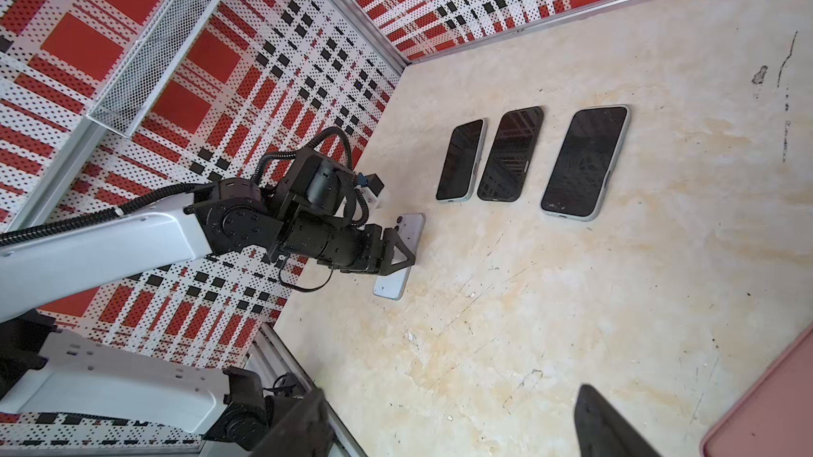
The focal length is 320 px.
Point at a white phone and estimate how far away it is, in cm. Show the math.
Position in the image: (464, 149)
Edges: (452, 201), (470, 122)
Size in pixels = sqrt((470 - 452)**2 + (201 - 122)**2) = 81 px
Real size ~ 14.7 cm
Depth = focal length * real size / size in pixels = 320 * 14.7 / 81 = 58.1 cm
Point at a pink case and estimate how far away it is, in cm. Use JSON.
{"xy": [805, 446], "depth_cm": 22.2}
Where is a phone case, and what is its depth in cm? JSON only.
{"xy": [609, 173], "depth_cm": 38.6}
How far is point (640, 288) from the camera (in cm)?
32.3
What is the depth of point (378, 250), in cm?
47.0
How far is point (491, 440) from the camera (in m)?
0.352
